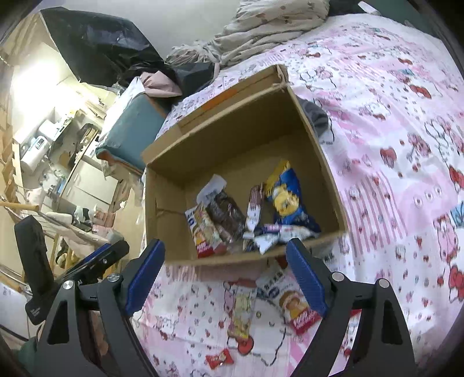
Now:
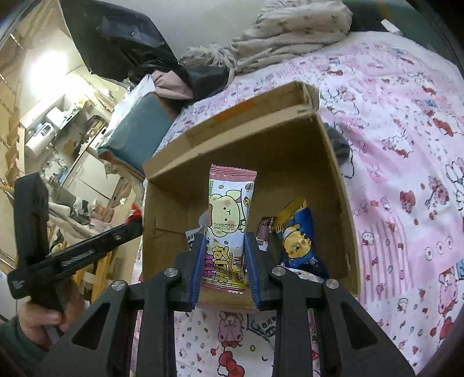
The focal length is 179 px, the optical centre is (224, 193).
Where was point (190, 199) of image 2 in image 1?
[187, 181]
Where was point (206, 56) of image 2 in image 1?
[190, 53]
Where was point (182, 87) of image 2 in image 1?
[171, 85]
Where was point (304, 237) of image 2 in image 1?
[291, 195]
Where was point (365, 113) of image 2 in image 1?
[342, 87]
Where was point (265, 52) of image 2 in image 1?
[246, 44]
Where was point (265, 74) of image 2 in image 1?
[248, 64]
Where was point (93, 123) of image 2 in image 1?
[86, 132]
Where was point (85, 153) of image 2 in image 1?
[81, 162]
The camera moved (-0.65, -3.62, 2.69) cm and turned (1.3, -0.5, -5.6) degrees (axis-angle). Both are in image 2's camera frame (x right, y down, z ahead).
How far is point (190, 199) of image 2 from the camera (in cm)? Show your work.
Same point in image 1: (187, 181)
Lens distortion: small
Corrected for the turn = (187, 181) rotated by (-1.3, 0.5, 5.6) degrees = (190, 182)
Parallax in y = 182 - 199 = -17 px
Pixels from centre = 182 - 193 = -11 px
Depth = (focal length · move down - pixels from centre · move ahead) / parallax = (179 · (-3.62) - (-11) · 2.69) / (-17) = (-647.98 - (-29.59)) / (-17) = -618.39 / (-17) = 36.4 cm
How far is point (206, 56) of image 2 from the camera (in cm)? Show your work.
Same point in image 1: (190, 53)
Lens distortion: too large to triangulate
Depth ≈ 83.9 cm
